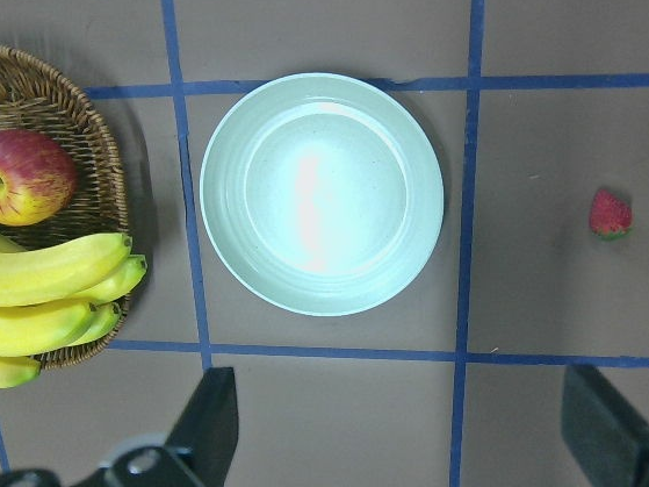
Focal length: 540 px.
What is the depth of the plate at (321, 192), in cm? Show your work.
True span ≈ 20.0 cm
Edge pixels: (321, 73), (321, 315)
Span in the image = 315 - 73 = 242 px
Distance from the camera = focal length × true span / span in the image = 540 × 20.0 / 242 = 44.6 cm
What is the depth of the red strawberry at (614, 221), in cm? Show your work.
True span ≈ 3.2 cm
Edge pixels: (591, 205), (628, 230)
Span in the image = √((628 - 591)² + (230 - 205)²) = 45 px
Distance from the camera = focal length × true span / span in the image = 540 × 3.2 / 45 = 38.4 cm
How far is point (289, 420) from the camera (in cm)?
52.8
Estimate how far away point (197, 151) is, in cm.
45.8
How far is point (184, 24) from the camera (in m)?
0.430
